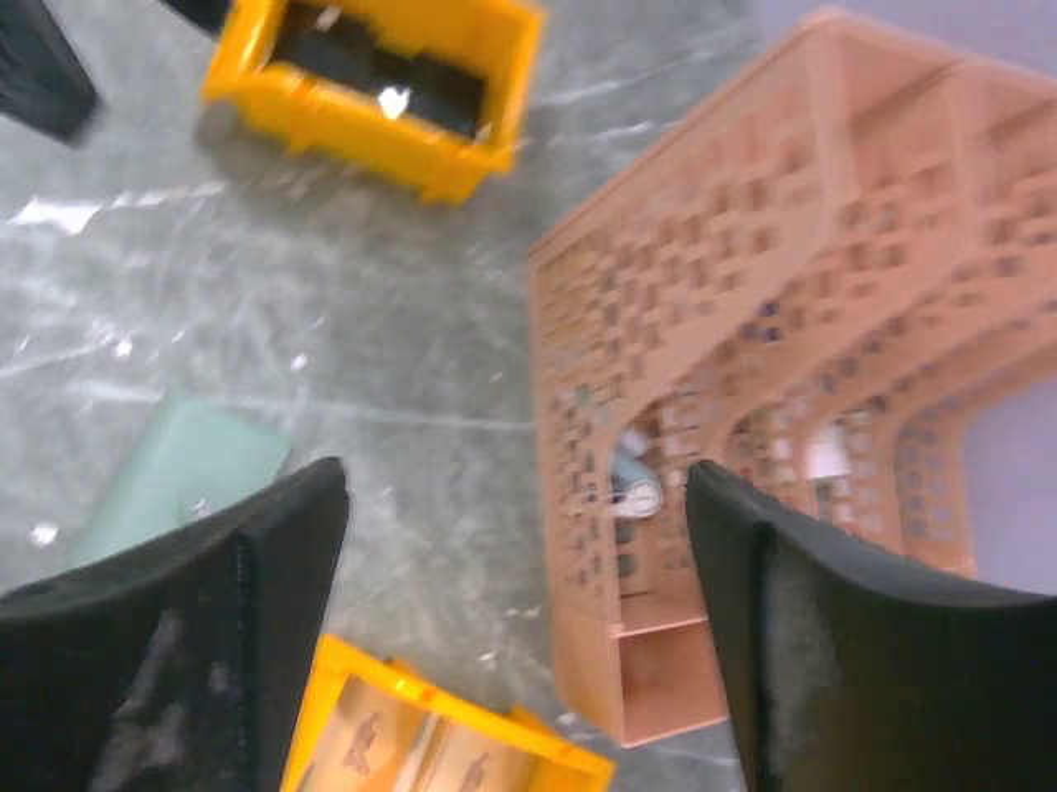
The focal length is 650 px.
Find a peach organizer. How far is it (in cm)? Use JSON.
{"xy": [900, 177], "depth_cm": 28.9}
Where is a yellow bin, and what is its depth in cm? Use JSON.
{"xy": [486, 37], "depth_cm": 43.5}
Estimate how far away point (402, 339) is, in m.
0.434
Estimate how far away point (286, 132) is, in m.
0.401
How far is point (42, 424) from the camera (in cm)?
34.7
